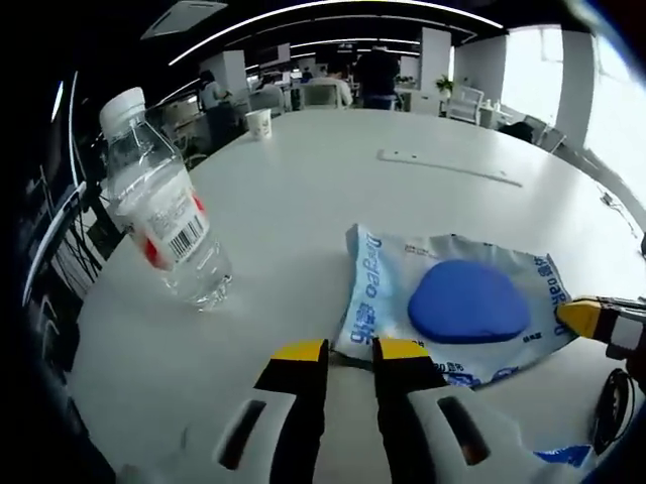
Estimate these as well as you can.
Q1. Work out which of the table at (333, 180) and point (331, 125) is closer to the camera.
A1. The table at (333, 180).

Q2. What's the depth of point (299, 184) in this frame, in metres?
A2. Approx. 0.292 m.

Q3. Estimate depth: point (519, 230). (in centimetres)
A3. Approx. 21.0 cm.

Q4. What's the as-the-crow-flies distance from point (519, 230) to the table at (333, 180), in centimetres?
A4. Approx. 26.8 cm.

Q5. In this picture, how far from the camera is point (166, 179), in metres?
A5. Approx. 0.085 m.

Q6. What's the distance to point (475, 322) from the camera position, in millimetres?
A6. Approx. 127 mm.

